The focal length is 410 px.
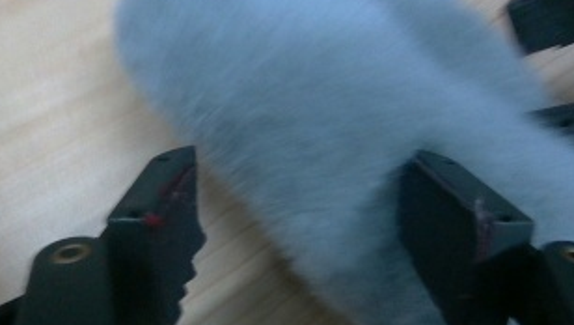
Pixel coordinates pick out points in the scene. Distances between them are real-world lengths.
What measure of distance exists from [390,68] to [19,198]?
0.14 metres

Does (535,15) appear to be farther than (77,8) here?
No

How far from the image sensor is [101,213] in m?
0.14

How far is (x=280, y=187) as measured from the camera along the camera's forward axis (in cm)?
9.1

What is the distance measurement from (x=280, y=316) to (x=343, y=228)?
6.2 cm

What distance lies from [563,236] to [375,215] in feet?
0.12

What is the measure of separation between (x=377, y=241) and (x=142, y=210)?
0.167 feet

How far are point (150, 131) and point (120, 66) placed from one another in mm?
36

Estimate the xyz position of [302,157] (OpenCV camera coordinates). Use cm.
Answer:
(0.3, -0.1, 9.1)

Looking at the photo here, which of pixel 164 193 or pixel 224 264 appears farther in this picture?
pixel 224 264

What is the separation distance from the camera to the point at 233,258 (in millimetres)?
143

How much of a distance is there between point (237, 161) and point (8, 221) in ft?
0.34

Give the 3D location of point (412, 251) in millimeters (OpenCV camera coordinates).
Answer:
(27, 19, 88)

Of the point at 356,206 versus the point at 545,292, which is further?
the point at 356,206

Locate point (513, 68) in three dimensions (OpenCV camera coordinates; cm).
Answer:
(7.0, -2.9, 13.0)

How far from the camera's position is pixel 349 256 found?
9.0 centimetres

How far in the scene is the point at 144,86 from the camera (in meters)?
0.10

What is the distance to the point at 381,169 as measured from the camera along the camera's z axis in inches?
3.57

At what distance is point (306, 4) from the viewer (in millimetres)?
114

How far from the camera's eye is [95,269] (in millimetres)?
61

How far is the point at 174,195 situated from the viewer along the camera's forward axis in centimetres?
7.8

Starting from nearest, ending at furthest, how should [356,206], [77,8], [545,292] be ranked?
[545,292]
[356,206]
[77,8]

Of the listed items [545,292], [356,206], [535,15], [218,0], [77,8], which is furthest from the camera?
[77,8]
